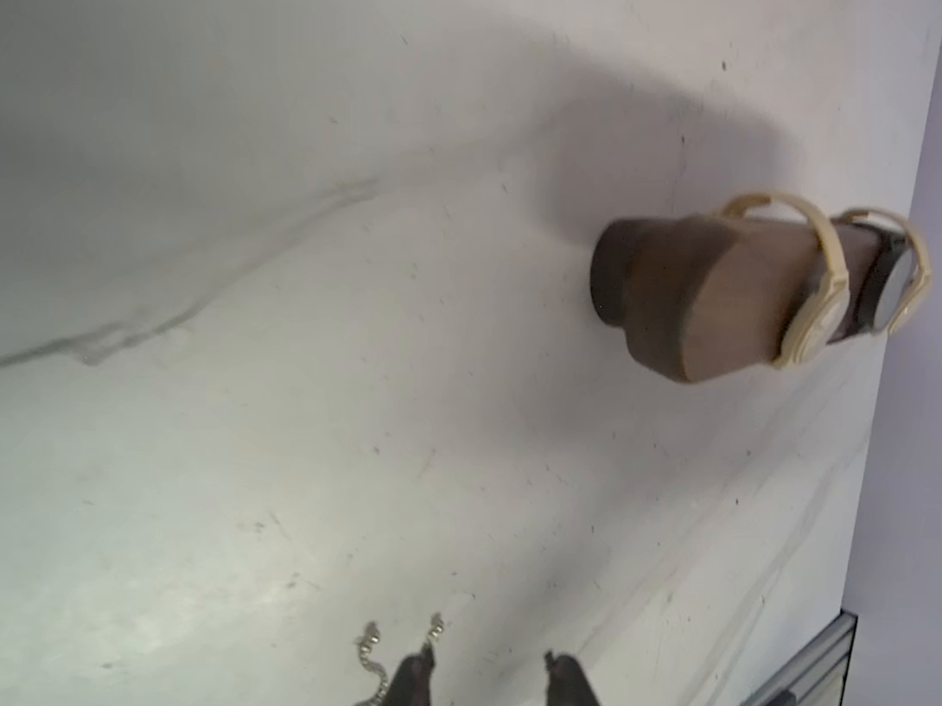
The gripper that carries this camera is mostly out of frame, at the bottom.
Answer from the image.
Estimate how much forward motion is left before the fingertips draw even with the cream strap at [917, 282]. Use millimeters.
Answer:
Estimated 222 mm.
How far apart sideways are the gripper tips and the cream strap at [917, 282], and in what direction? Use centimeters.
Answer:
It comes to 21.8 cm right.
